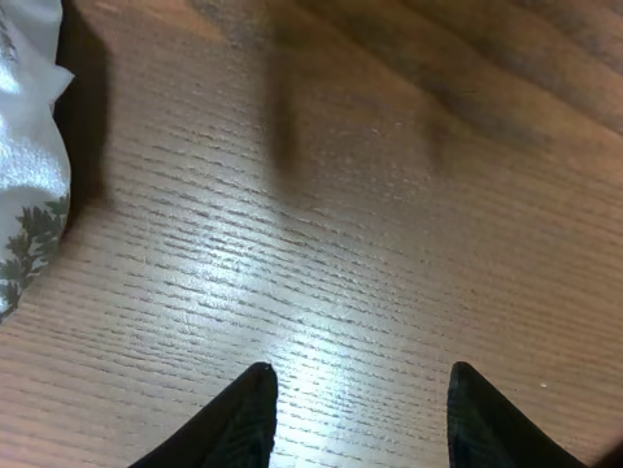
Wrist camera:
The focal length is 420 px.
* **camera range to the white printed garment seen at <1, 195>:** 10.3 cm.
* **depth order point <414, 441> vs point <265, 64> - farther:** Point <414, 441>.
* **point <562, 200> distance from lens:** 13.6 cm.
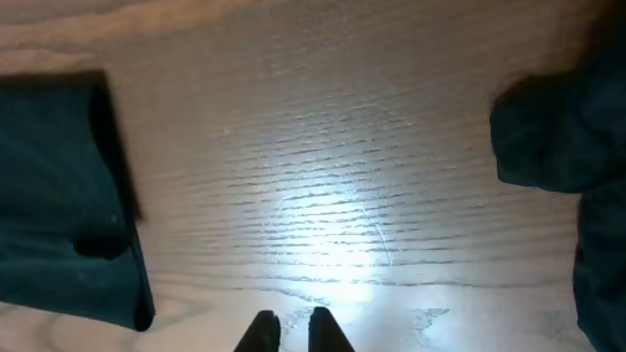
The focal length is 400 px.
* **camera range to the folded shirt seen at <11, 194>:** 27.9 cm.
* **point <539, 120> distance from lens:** 17.2 cm.
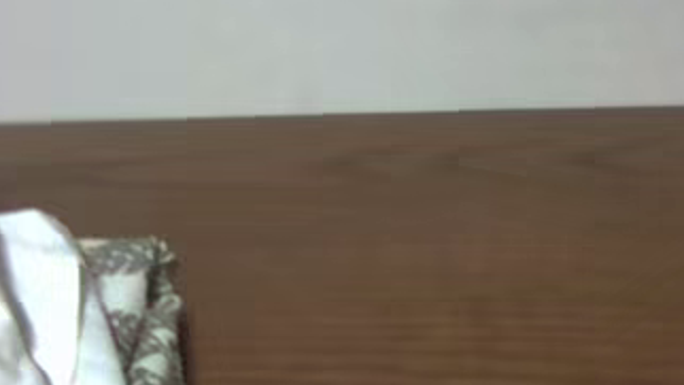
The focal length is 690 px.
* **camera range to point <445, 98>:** 61.4 cm.
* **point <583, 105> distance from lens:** 61.0 cm.
